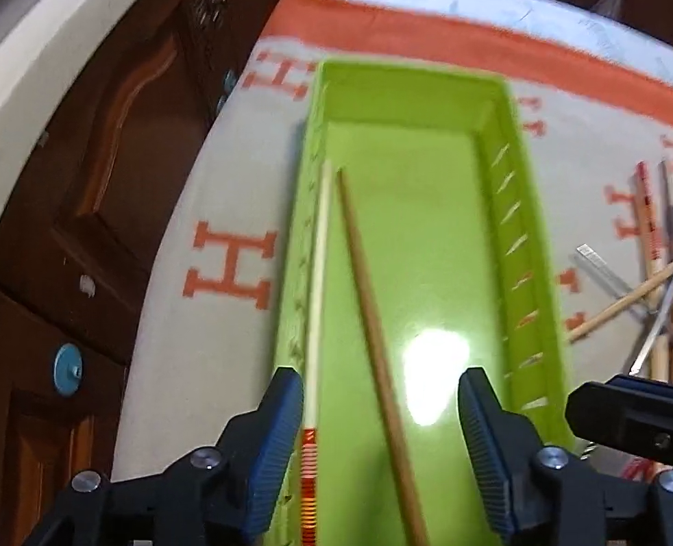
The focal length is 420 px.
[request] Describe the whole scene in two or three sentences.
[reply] A dark gripper with blue-tinted fingers is over a green plastic tray holding two thin sticks, one pale with a striped end and one plain brown. The tray sits on a white cloth with orange markings and an orange band, and more sticks and utensils lie to the right. Dark brown wooden cabinet doors are visible on the left.
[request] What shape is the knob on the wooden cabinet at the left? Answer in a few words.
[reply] Round, like a disc
[request] Is the camera closer to pixel (x=652, y=429) than to pixel (x=519, y=162)?
[reply] Yes
[request] What's the camera's distance to the green tray at (x=520, y=215)? I need it in cm. Roughly is fine.
[reply] 20 centimeters
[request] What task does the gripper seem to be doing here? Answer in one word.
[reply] Sorting
